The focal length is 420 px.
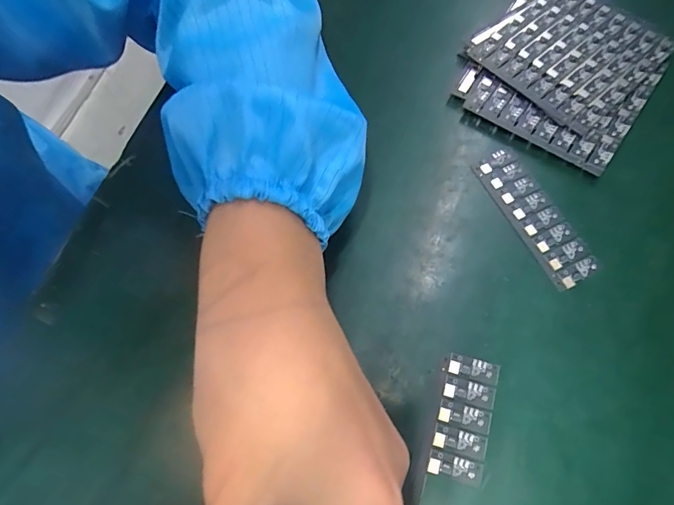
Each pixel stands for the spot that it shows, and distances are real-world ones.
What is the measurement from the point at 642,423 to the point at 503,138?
0.184 m

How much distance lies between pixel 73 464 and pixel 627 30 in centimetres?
43.4

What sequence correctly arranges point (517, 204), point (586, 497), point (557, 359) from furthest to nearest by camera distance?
1. point (517, 204)
2. point (557, 359)
3. point (586, 497)

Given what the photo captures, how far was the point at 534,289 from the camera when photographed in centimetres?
23.6

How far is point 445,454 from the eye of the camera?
0.678 ft

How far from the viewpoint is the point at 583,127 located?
0.849 feet

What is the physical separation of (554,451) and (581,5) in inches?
11.80

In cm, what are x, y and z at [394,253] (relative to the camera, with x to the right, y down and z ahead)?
(3.6, 0.1, 25.5)

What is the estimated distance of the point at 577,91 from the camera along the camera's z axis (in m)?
0.265

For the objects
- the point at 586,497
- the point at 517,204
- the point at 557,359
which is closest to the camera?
the point at 586,497

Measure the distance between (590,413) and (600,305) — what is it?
5.9 centimetres

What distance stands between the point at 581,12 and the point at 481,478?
316 mm

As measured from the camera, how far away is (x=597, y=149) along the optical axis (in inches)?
9.96

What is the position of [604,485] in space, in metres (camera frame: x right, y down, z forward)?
(0.129, 0.112, 0.195)

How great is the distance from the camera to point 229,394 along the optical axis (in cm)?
15.1

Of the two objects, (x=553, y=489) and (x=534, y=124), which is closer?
(x=553, y=489)

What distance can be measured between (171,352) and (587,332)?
0.790ft

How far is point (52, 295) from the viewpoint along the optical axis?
26.8 centimetres

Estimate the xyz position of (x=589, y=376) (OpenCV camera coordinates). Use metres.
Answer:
(0.135, 0.067, 0.217)

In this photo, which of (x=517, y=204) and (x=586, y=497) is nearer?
(x=586, y=497)

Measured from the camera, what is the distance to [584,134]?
0.257 metres

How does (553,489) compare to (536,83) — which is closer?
(553,489)

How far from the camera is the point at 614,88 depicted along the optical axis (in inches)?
10.32
